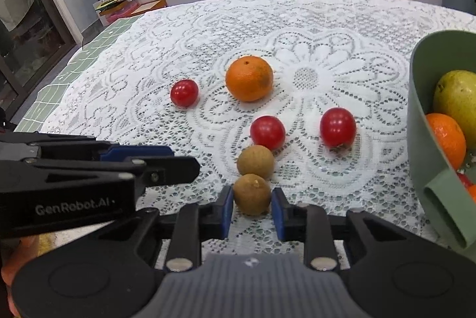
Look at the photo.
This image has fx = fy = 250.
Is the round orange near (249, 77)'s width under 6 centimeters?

Yes

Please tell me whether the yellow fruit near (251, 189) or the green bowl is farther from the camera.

The yellow fruit

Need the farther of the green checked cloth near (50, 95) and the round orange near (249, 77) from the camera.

The green checked cloth

